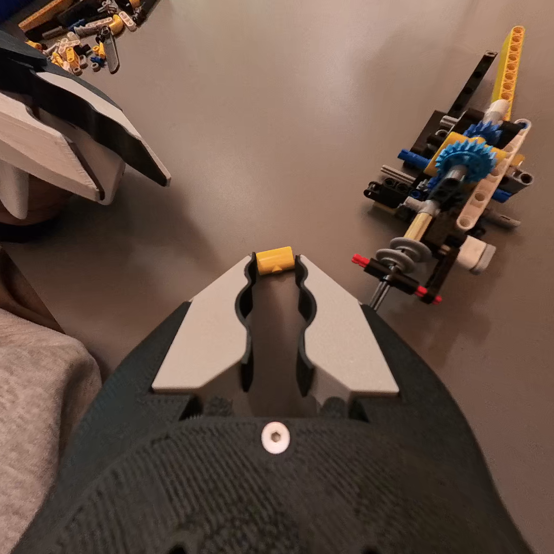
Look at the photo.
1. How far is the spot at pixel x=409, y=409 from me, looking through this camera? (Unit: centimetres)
5.9 cm
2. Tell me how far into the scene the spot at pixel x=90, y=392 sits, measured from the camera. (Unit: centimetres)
13.9 cm
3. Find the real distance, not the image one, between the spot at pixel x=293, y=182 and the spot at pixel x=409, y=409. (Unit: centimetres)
15.8 cm
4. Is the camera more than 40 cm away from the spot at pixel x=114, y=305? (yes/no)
no
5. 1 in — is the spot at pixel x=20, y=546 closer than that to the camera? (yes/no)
no
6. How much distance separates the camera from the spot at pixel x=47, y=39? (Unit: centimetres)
26.8 cm
